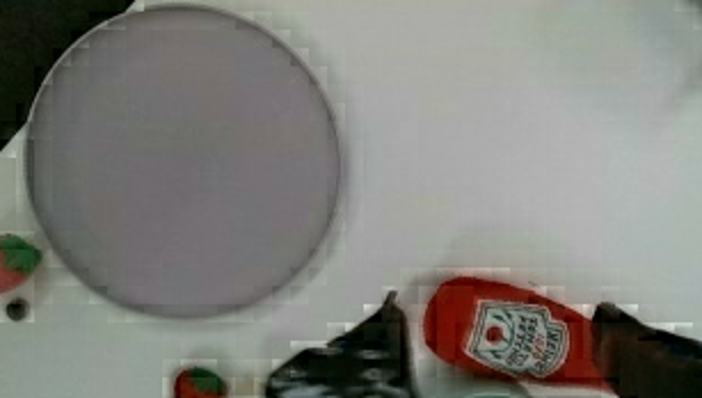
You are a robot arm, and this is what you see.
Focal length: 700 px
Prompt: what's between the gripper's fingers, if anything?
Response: a red ketchup bottle

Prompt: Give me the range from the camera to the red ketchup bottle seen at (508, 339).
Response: The red ketchup bottle seen at (508, 339) is at a depth of 49.7 cm.

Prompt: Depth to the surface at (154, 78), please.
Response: The distance between the lens and the surface at (154, 78) is 49.6 cm.

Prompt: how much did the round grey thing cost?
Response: can't tell from the photo

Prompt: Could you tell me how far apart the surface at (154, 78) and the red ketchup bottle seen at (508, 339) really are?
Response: The straight-line distance between the surface at (154, 78) and the red ketchup bottle seen at (508, 339) is 30.9 cm.

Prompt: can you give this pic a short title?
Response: robot gripper at a white table

